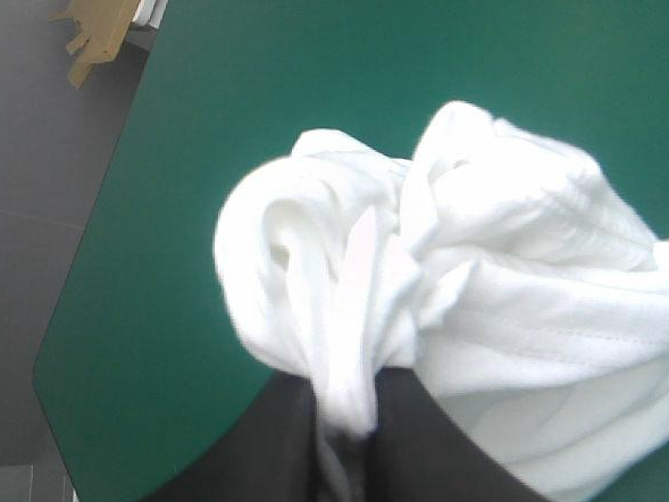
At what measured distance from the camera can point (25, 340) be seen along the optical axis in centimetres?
244.0

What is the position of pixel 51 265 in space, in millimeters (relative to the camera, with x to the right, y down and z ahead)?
(-1165, 57, 2341)

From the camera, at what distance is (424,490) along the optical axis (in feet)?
0.222

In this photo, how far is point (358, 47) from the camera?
409 mm

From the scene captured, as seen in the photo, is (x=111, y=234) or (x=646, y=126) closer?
(x=646, y=126)

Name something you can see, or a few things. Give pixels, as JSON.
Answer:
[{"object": "cloth", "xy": [463, 289]}]

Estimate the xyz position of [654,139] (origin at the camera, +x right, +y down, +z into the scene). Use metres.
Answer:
(0.144, -0.050, 0.252)

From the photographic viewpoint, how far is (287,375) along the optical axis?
0.099 meters

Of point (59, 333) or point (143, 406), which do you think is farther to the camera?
point (59, 333)

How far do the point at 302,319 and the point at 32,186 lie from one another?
2.355 m

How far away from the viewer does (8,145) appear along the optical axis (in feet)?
6.590

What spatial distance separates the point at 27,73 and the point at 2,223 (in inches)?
23.40

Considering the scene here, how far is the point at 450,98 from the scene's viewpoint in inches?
13.31

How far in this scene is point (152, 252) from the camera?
0.574 m

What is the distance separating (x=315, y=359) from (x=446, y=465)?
0.086 ft

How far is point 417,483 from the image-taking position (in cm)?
6.9

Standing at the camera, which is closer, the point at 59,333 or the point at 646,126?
the point at 646,126

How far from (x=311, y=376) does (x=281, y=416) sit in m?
0.013
